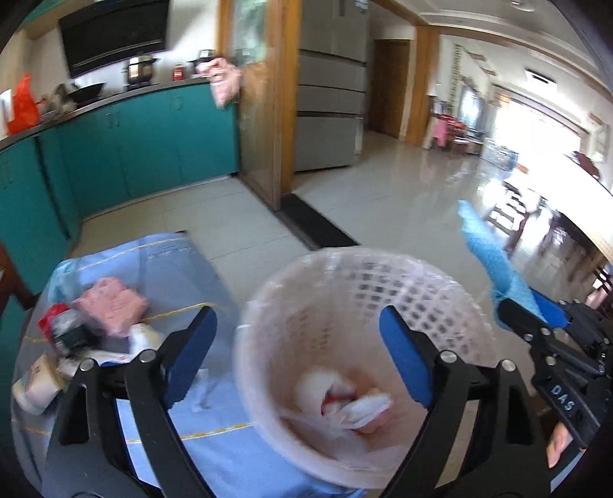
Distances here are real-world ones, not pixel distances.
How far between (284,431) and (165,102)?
165.9cm

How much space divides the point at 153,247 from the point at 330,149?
1.753 meters

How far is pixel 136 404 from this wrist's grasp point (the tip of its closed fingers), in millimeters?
99

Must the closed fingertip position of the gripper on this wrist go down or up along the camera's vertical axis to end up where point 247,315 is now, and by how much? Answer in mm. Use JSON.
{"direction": "down", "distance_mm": 28}

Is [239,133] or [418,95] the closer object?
[239,133]

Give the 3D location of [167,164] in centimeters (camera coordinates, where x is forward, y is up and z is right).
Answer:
(136.5, 56.4, -88.4)

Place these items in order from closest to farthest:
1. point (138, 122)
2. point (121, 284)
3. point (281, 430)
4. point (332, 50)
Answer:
point (281, 430) < point (121, 284) < point (138, 122) < point (332, 50)

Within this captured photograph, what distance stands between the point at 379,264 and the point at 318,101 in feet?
5.372

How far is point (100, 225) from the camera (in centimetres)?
115.9

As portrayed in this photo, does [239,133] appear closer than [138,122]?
No

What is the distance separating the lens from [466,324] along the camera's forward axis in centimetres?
23.0

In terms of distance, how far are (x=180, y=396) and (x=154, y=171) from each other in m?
1.677

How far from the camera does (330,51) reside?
1.288 m

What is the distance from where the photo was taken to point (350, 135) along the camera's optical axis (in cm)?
184.2

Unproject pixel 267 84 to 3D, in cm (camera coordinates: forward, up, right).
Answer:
(99.6, 83.0, -15.1)

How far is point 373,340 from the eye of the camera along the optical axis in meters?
0.339

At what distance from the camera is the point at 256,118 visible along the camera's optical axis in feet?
3.979

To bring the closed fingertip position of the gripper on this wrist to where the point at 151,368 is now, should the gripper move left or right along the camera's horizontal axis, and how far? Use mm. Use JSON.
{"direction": "left", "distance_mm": 49}

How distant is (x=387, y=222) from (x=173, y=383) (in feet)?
4.750

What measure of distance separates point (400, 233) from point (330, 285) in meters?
1.145

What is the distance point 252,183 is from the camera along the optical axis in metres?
1.520

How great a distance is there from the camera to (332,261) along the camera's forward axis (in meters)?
0.284

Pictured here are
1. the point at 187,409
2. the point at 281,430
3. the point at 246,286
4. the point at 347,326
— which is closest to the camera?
the point at 281,430

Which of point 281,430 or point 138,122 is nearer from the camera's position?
point 281,430

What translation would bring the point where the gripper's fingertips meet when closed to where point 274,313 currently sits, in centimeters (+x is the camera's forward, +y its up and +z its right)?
(10.0, -3.3, -2.3)

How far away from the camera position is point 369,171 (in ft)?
6.818

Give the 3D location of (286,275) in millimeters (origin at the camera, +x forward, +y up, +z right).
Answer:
(247, -30, -11)
